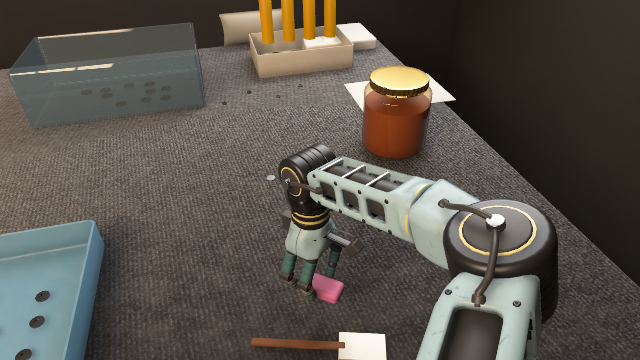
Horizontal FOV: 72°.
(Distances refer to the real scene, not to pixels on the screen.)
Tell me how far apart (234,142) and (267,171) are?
7.10 inches

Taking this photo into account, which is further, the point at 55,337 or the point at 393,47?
the point at 393,47

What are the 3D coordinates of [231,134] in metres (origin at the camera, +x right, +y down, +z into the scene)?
(-0.261, -0.134, 1.301)

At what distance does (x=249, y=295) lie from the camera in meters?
0.831

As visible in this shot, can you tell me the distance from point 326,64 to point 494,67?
1.237m

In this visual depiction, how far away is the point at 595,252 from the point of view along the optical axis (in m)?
0.904

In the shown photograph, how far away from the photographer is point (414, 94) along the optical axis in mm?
1083

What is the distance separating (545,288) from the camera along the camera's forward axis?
359 millimetres

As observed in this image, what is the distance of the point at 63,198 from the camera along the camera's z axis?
107.2 cm

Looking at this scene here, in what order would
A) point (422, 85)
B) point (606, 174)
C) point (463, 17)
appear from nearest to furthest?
point (422, 85), point (606, 174), point (463, 17)

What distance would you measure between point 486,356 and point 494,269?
0.065 metres

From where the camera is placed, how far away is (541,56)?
206.8cm

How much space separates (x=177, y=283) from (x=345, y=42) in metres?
1.189

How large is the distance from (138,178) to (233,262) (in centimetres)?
41.1

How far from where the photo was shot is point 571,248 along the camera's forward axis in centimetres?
91.4

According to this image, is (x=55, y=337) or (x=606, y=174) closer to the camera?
(x=55, y=337)

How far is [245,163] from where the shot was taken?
118.0 centimetres

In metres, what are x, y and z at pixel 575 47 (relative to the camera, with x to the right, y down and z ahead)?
(1.081, -0.560, 1.867)

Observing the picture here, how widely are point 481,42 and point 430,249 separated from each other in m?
2.370

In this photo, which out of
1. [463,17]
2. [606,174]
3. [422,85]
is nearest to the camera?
[422,85]

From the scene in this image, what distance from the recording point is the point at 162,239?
95.4 cm

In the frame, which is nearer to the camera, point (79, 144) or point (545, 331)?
point (545, 331)

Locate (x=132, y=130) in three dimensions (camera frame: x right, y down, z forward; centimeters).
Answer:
(-56.4, -14.9, 132.9)
